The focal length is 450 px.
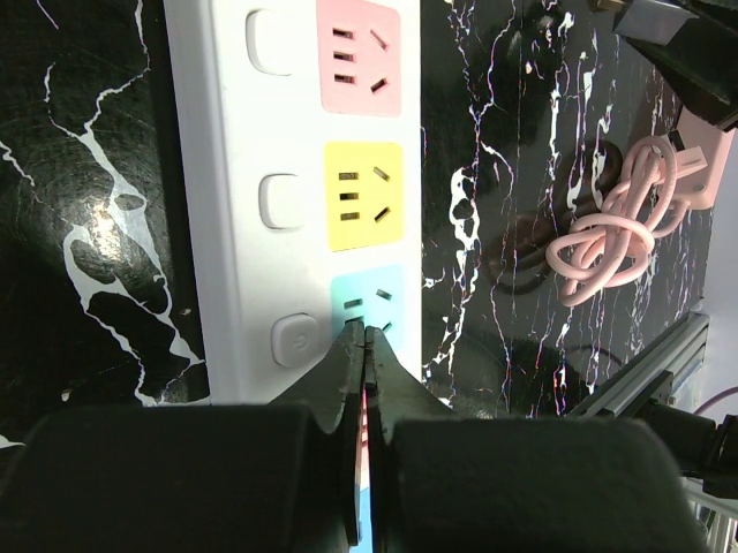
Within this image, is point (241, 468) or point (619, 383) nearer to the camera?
point (241, 468)

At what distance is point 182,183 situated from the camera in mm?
137

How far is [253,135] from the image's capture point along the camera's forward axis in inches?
4.53

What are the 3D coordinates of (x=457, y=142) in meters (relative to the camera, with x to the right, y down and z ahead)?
(0.043, -0.069, 0.222)

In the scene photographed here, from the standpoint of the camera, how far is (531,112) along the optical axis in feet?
0.866

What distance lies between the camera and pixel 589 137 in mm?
322

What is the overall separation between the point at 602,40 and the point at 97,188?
33.8cm

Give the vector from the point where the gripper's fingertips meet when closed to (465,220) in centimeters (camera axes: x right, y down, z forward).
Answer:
(5.2, -5.1, 8.7)

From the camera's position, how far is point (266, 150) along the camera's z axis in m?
0.118

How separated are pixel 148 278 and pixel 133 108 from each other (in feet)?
0.160

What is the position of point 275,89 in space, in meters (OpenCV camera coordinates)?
(-0.025, -0.050, 0.117)

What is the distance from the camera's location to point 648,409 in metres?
0.481

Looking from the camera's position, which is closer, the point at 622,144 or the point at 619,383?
the point at 622,144

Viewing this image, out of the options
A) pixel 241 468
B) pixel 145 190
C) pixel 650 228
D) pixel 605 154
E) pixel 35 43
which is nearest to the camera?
pixel 241 468

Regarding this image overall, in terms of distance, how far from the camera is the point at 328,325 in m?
0.141

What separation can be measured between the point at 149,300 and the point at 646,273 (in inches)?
18.51

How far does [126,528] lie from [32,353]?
0.379ft

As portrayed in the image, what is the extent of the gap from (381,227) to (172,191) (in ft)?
0.217

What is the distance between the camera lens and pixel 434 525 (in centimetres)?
3.0

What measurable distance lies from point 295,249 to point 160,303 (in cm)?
4.7

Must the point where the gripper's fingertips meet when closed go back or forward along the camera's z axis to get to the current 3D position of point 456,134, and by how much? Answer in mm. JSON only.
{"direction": "forward", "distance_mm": 72}

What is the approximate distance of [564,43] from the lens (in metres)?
0.279

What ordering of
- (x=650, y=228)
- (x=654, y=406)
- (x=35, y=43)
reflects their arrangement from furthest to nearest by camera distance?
(x=654, y=406) > (x=650, y=228) > (x=35, y=43)

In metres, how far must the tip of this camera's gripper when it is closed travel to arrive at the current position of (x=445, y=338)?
0.101

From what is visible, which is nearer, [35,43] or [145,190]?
[35,43]

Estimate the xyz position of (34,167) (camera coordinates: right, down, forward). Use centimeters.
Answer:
(-8.5, -2.9, 11.3)

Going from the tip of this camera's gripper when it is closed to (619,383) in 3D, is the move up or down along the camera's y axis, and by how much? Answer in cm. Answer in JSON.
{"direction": "down", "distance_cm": 8.4}
